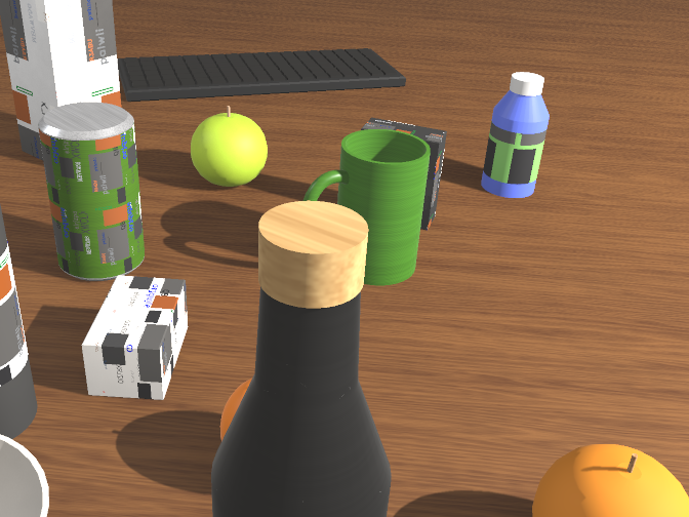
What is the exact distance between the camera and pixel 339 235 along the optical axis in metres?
0.210

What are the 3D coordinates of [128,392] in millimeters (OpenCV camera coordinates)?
(-134, 83, 485)

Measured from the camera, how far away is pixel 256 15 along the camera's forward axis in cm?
130.4

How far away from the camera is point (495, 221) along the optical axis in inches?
28.48

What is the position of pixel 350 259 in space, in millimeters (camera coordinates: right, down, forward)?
(1, 0, 206)

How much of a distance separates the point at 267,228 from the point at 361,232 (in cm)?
2.6

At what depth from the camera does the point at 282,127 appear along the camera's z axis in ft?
2.911

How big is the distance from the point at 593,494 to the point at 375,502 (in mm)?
155

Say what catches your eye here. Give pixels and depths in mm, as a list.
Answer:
- mug [382,197]: 577 mm
- bottle [516,138]: 736 mm
- box [136,337]: 474 mm
- keyboard [254,74]: 990 mm

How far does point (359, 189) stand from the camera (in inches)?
22.83

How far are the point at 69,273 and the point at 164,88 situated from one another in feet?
1.315

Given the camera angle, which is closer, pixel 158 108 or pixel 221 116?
pixel 221 116

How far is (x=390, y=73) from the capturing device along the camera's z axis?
1028mm

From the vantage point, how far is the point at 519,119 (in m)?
0.727

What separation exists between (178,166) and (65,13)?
0.573 feet

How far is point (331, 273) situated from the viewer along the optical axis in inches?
8.08
